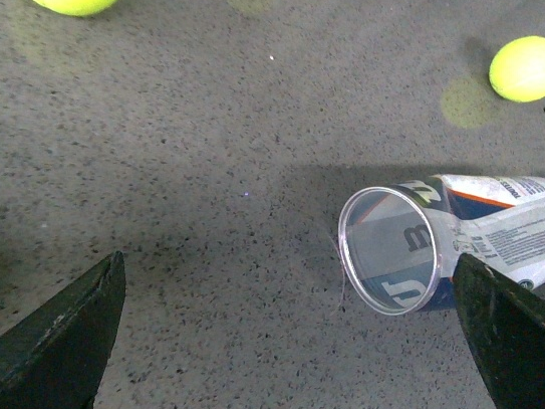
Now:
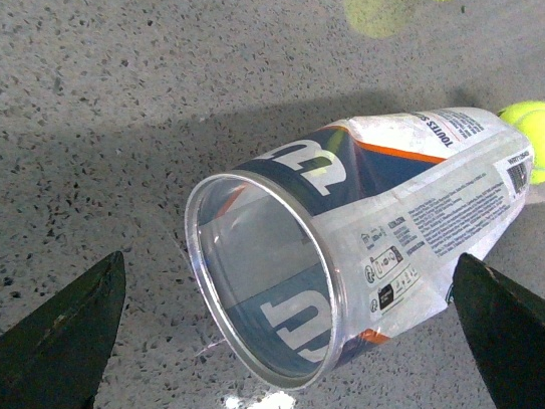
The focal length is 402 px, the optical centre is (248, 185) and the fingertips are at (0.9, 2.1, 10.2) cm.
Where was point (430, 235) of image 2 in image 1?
[501, 251]
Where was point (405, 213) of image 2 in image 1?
[483, 235]
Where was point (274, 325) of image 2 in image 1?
[391, 294]
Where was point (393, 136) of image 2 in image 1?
[475, 188]
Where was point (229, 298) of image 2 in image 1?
[361, 275]
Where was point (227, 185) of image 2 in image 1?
[370, 198]
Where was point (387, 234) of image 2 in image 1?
[469, 243]
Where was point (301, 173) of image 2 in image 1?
[416, 194]
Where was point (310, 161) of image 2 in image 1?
[420, 187]
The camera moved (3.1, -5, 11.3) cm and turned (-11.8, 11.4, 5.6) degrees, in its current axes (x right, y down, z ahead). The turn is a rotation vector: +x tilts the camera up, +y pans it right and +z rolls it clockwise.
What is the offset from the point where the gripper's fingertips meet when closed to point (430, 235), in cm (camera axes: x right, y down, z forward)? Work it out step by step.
Match in image 1: (501, 251)
Lens distortion: small
Corrected for the turn = (501, 251) rotated by (11.8, -11.4, -5.6) degrees = (400, 146)
Parallax in y = 146 - 235 = -89 px
Pixels from centre = 146 - 185 = -39 px
Depth = (focal length · move down - pixels from centre · move ahead) / parallax = (402 · (-5) - (-39) · 11.3) / (-89) = (-2010 - (-440.7)) / (-89) = -1569.3 / (-89) = 17.6 cm
Right of the camera = (x - centre x) · depth / focal length = (430 - 248) · 17.6 / 402 = 8.0 cm
Down from the camera = (y - centre y) · depth / focal length = (235 - 185) · 17.6 / 402 = 2.2 cm
From the fingertips = (right, down, depth) - fingertips = (8.0, 2.2, 17.6) - (0.9, 2.1, 10.2) = (7.1, 0.1, 7.4) cm
Between the fingers? no
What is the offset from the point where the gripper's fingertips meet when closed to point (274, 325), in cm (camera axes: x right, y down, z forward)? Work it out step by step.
Match in image 1: (391, 294)
Lens distortion: small
Corrected for the turn = (391, 294) rotated by (11.8, -11.4, -5.6) degrees = (308, 196)
Parallax in y = 196 - 325 = -129 px
Pixels from centre = 196 - 185 = 11 px
Depth = (focal length · move down - pixels from centre · move ahead) / parallax = (402 · (-5) - 11 · 11.3) / (-129) = (-2010 - 124.3) / (-129) = -2134.3 / (-129) = 16.5 cm
Right of the camera = (x - centre x) · depth / focal length = (274 - 248) · 16.5 / 402 = 1.1 cm
Down from the camera = (y - centre y) · depth / focal length = (325 - 185) · 16.5 / 402 = 5.7 cm
From the fingertips = (right, down, depth) - fingertips = (1.1, 5.7, 16.5) - (0.9, 2.1, 10.2) = (0.2, 3.6, 6.3) cm
Between the fingers? no
